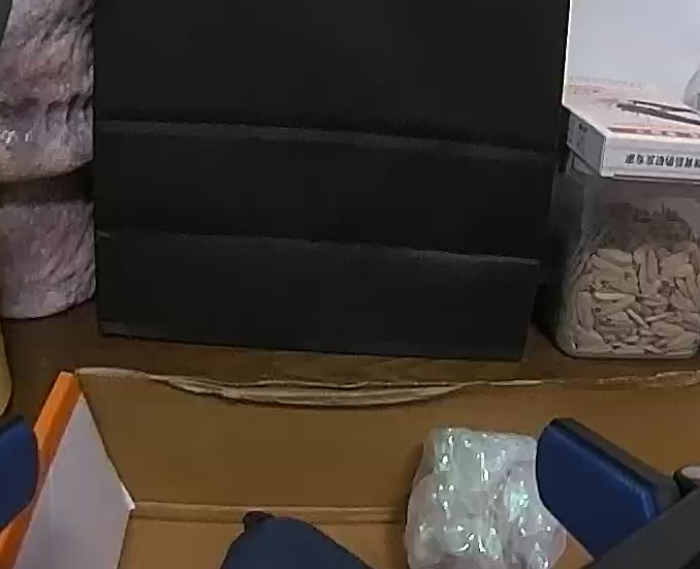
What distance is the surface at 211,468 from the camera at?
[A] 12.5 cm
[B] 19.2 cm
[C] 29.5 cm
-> [C]
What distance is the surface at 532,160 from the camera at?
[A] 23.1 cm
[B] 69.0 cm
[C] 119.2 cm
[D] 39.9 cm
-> [D]
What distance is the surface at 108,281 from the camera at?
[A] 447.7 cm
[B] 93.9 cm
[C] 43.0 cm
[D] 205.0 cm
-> [C]
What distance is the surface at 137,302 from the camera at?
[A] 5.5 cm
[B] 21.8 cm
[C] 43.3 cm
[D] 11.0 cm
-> [C]
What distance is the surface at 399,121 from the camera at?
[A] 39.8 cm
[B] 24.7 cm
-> [A]
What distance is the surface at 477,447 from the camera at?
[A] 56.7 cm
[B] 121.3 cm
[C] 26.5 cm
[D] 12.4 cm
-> [C]
